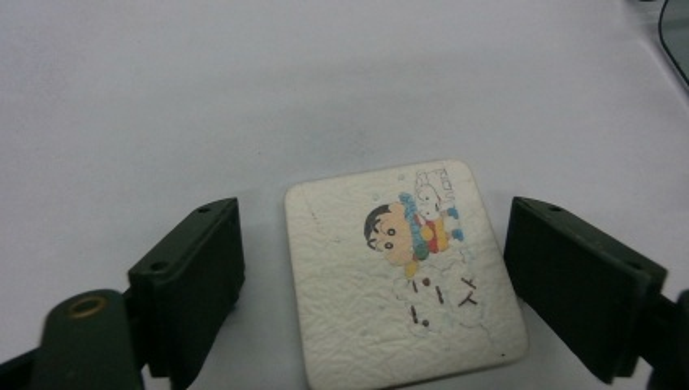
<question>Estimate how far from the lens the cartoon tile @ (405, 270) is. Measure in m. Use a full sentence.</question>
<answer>The z-distance from the camera to the cartoon tile @ (405, 270) is 0.100 m.</answer>
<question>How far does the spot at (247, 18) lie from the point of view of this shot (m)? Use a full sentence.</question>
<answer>From the lens, the spot at (247, 18) is about 0.139 m away.</answer>
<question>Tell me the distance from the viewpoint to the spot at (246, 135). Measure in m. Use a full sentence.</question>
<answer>The spot at (246, 135) lies at roughly 0.120 m from the camera.</answer>
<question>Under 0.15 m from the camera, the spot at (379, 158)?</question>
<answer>Yes.</answer>
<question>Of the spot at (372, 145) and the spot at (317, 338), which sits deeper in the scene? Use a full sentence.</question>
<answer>As for the spot at (372, 145) and the spot at (317, 338), the farther away is the spot at (372, 145).</answer>
